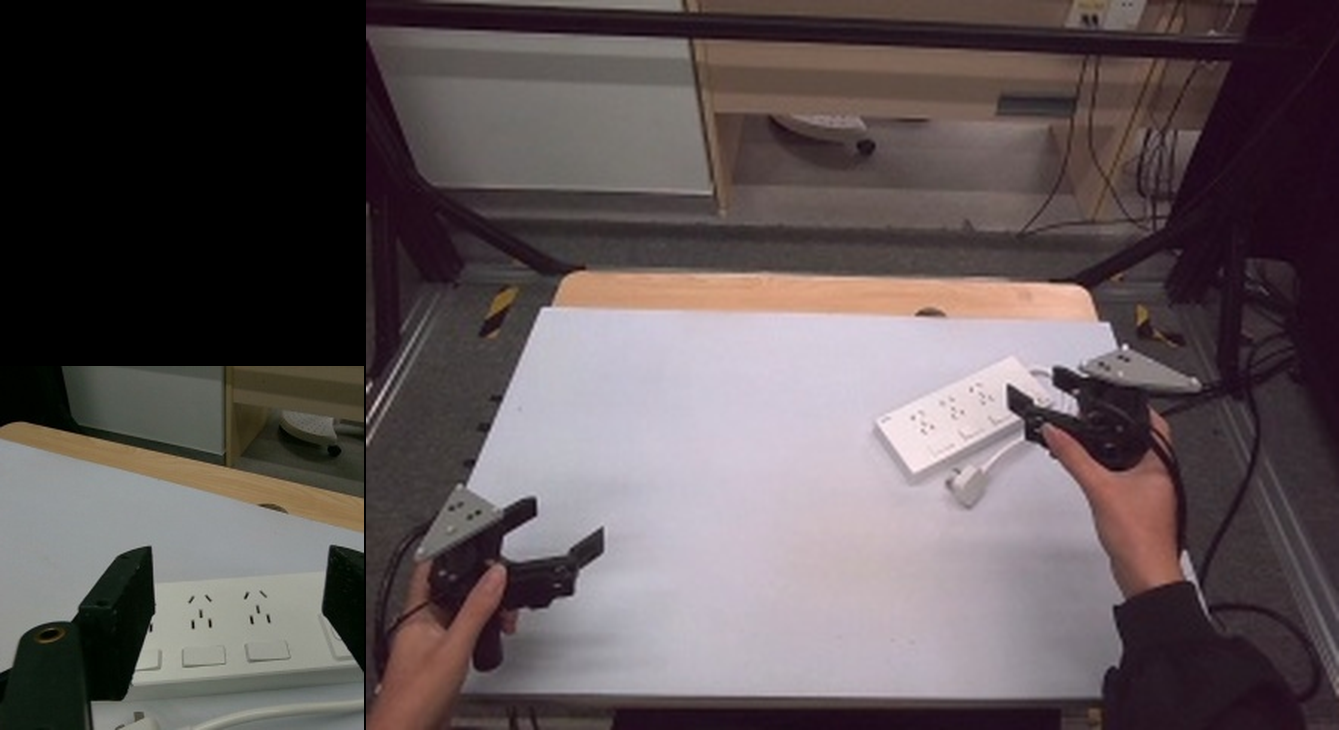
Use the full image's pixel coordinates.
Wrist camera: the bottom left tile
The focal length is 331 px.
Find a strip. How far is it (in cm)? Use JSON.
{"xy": [232, 629], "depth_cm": 24.0}
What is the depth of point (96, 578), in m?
0.311
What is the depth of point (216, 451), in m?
1.572
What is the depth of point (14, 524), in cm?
37.5
